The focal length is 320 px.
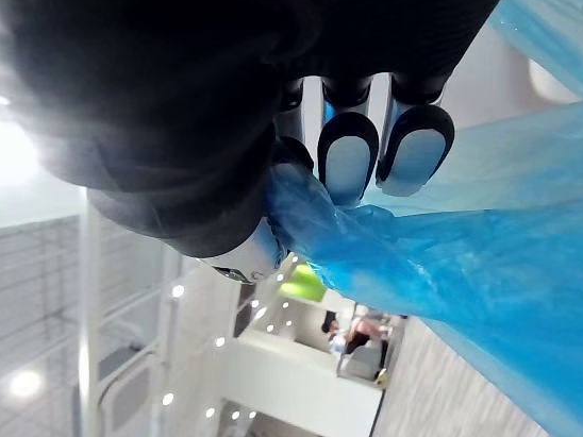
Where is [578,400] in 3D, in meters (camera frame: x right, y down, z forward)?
(0.081, 0.052, 0.087)

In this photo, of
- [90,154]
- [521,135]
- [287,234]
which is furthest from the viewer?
[521,135]

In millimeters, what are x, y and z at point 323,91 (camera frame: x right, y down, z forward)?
(8, -30, 77)

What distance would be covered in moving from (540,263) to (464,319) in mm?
31

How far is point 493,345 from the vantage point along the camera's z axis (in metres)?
0.096

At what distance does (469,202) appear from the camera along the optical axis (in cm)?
13.2

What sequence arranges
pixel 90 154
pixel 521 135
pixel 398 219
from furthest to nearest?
1. pixel 521 135
2. pixel 398 219
3. pixel 90 154

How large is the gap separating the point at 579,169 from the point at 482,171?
0.124ft

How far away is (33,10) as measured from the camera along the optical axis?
0.108 ft

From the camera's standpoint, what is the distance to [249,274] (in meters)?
0.085

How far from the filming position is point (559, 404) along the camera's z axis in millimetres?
89

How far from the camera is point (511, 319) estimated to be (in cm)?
9.3

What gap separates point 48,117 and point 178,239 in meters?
0.028

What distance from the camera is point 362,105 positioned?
0.262 feet

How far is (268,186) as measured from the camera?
74mm

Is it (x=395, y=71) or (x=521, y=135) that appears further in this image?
(x=521, y=135)

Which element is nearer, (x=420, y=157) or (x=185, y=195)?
(x=185, y=195)

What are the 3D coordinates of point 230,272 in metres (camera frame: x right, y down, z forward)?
(-0.016, 0.014, 0.085)

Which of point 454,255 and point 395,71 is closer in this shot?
point 395,71

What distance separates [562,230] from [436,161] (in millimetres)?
57

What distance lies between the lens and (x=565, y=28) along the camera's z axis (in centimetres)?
16.1

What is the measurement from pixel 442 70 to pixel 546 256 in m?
0.077
